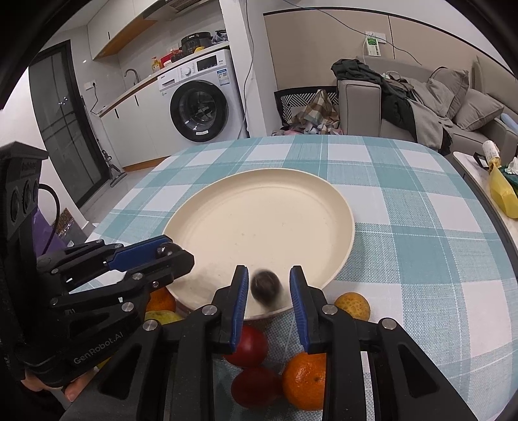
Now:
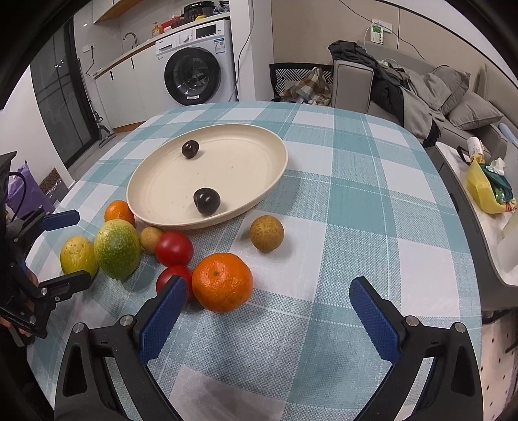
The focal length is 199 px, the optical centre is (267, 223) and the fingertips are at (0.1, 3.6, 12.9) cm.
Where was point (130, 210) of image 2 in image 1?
[170, 294]
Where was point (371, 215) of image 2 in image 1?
[437, 264]
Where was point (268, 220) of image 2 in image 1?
[356, 302]
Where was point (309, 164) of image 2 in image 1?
[365, 212]
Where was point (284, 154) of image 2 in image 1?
[344, 208]
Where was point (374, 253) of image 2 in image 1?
[446, 305]
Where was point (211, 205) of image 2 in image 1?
[277, 294]
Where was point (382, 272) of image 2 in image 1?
[454, 322]
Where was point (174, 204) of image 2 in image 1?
[222, 277]
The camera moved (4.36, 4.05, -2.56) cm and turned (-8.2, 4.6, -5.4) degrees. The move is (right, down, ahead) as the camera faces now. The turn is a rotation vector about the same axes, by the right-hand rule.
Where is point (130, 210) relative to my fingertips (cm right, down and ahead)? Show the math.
In image 1: (170, 294)
Lens distortion: too large to triangulate
Depth ≈ 17.0 cm
Right of the camera ≈ -14.3 cm
Down from the camera ≈ -1.4 cm
From the fingertips = (right, down, depth) − fingertips = (-14.3, -1.4, 17.0) − (0.1, 3.6, 12.9) = (-14.4, -5.0, 4.1) cm
Between the fingers? no
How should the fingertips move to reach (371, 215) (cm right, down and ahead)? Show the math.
In image 1: (437, 264)
Lens distortion: too large to triangulate
Depth ≈ 17.8 cm
Right of the camera ≈ 10.3 cm
Down from the camera ≈ -0.8 cm
From the fingertips = (right, down, depth) − fingertips = (10.3, -0.8, 17.8) − (0.1, 3.6, 12.9) = (10.2, -4.4, 4.9) cm
Between the fingers? no
